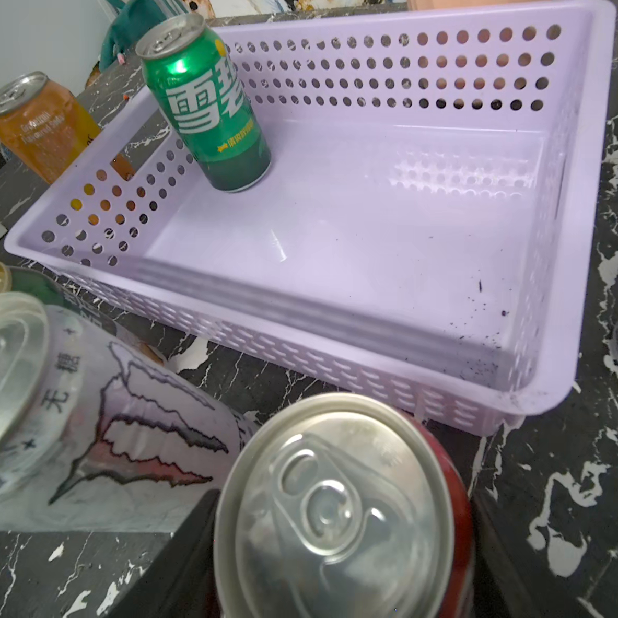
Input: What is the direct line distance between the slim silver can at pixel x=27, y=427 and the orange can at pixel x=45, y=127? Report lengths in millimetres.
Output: 296 mm.
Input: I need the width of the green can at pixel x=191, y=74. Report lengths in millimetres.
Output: 63 mm.
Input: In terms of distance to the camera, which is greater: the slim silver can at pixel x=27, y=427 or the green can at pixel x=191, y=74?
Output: The green can.
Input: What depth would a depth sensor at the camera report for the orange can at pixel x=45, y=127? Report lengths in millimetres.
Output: 274 mm.
